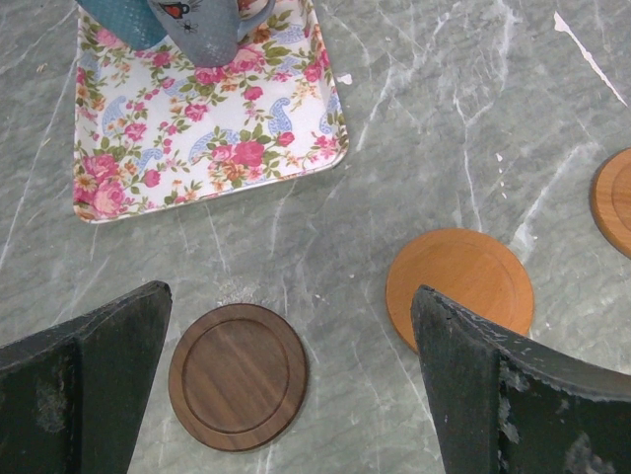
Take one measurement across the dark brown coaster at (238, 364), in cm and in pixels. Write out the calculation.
True span ≈ 8.9 cm
Edges: (169, 377), (307, 377)
Span in the image = 307 − 169 = 138 px
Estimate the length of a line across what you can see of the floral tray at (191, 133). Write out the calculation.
True span ≈ 22.0 cm
Edges: (76, 116), (339, 104)
Span in the image = √((339 − 76)² + (116 − 104)²) = 263 px
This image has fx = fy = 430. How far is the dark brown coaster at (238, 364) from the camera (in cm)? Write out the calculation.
Depth = focal length × true span ÷ span in the image = 430 × 8.9 ÷ 138 = 27.7 cm
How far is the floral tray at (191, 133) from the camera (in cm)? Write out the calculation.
Depth = focal length × true span ÷ span in the image = 430 × 22.0 ÷ 263 = 36.0 cm
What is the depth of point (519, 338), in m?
0.096
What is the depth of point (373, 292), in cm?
28.3
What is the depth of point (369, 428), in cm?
25.4
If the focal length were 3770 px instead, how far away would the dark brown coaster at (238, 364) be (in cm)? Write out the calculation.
Depth = focal length × true span ÷ span in the image = 3770 × 8.9 ÷ 138 = 243.1 cm
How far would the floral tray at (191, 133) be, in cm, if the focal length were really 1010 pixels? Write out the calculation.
Depth = focal length × true span ÷ span in the image = 1010 × 22.0 ÷ 263 = 84.5 cm
